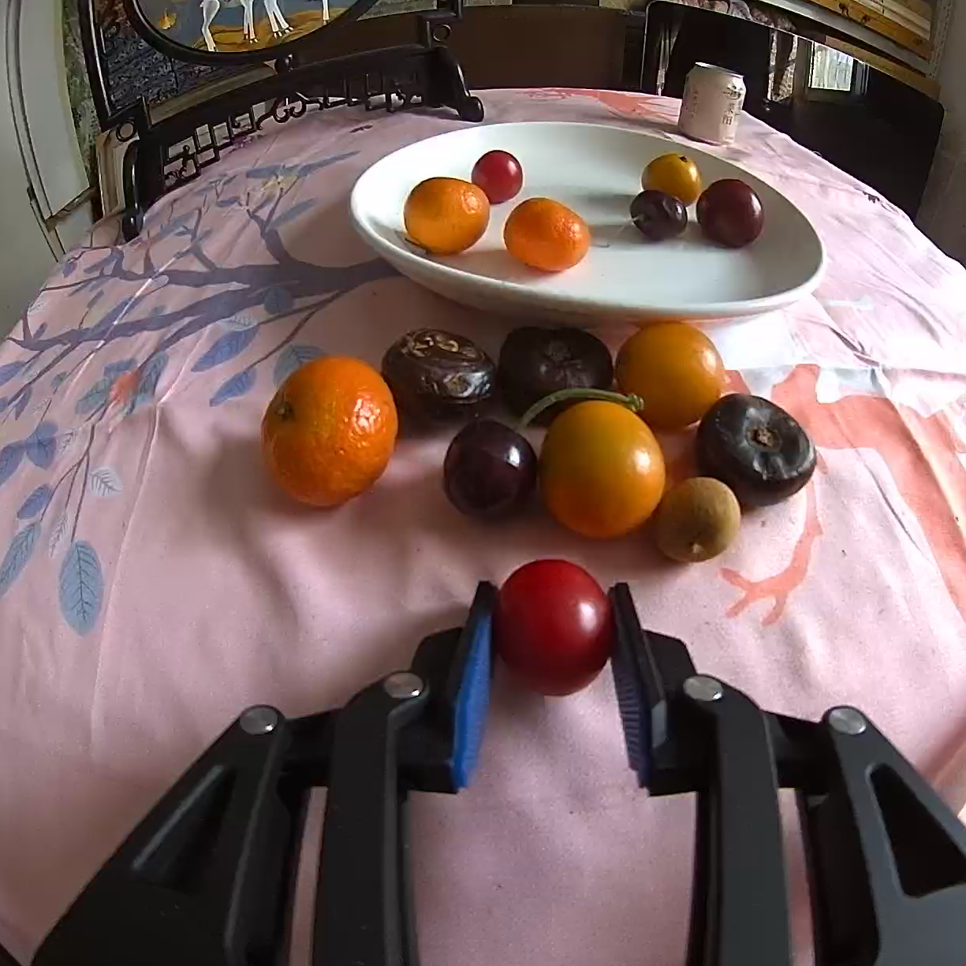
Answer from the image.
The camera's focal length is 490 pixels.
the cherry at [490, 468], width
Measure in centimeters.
2.5 cm.
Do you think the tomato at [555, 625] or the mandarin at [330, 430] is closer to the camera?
The tomato.
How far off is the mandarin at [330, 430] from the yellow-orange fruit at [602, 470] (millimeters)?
74 mm.
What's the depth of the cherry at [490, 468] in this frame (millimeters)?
128 mm.
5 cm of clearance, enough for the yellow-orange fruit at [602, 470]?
Yes.
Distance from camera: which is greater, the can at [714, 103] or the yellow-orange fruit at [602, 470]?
The can.
